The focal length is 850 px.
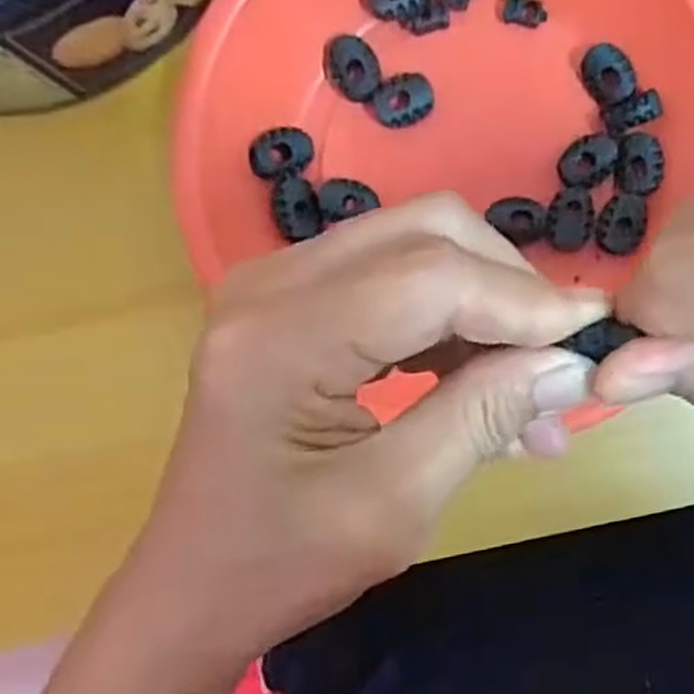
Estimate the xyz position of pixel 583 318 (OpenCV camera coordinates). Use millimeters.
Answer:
(55, -7, 190)

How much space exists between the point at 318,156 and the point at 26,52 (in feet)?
0.314

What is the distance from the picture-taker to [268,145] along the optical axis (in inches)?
12.51

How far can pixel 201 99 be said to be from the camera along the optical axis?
1.017ft

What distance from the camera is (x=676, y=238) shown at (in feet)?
0.578

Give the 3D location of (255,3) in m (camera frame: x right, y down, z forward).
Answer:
(-0.029, -0.117, 0.310)

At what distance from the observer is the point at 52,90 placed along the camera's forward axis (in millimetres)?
328

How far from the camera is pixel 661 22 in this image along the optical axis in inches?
11.57

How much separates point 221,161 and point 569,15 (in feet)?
0.444

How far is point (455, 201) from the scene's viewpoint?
19.7 cm

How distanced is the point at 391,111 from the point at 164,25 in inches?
3.29

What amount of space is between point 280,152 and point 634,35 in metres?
0.133

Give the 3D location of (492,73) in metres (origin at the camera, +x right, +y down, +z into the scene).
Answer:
(0.055, -0.101, 0.319)

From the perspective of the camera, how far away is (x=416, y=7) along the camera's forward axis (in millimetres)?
311

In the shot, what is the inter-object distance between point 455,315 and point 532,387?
3.0 centimetres

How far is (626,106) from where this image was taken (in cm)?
30.1

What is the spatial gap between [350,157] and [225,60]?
0.172 feet

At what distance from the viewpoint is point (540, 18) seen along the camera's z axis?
31.2 cm
